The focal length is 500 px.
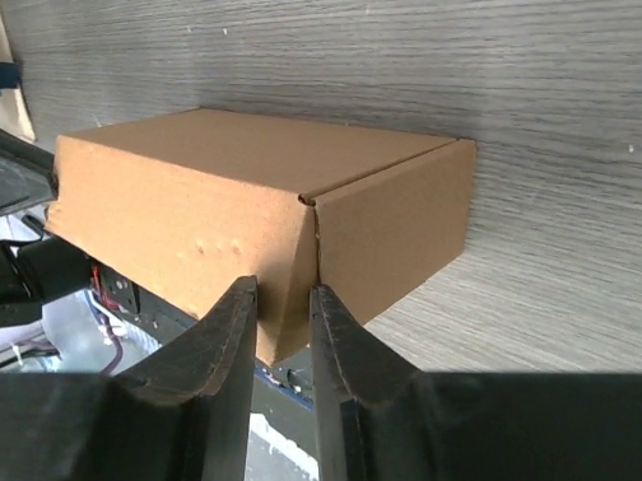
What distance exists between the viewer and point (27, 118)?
1.695 feet

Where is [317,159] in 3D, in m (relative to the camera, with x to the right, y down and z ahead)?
(-0.001, -0.027, 0.168)

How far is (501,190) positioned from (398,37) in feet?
0.241

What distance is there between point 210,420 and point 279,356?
0.264 ft

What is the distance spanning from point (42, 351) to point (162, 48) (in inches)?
26.53

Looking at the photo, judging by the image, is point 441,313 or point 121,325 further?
point 121,325

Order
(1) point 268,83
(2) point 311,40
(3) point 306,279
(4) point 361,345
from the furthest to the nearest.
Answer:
(1) point 268,83 → (2) point 311,40 → (3) point 306,279 → (4) point 361,345

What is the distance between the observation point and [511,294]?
20.8 centimetres

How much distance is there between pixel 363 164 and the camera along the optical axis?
0.530ft

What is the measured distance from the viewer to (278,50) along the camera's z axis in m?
0.246

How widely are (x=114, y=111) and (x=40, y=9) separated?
0.430 ft

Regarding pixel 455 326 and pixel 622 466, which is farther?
pixel 455 326

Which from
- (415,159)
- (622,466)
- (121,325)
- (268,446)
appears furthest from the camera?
(121,325)

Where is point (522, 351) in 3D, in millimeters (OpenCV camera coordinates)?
(84, 46, 213)

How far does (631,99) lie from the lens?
15.6 cm

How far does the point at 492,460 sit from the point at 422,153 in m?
0.152

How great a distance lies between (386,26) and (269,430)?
0.303 meters

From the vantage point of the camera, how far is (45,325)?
0.787 m

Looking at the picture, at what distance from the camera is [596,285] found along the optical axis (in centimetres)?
18.3

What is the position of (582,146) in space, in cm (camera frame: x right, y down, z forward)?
(8.7, -3.1, 17.0)

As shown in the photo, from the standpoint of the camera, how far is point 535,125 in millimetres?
177

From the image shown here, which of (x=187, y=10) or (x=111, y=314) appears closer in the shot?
(x=187, y=10)

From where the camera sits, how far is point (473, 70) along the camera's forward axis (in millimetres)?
185
